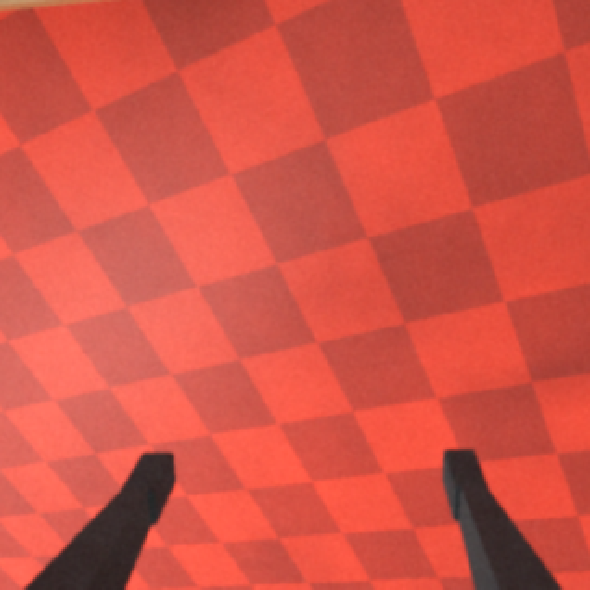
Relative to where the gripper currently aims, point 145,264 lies 2.1 in to the left and 1.9 in up.
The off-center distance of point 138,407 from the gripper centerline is 2.7 in to the left.
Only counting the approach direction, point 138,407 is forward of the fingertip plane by 2.0 in.
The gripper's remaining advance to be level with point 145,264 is 1.3 in.
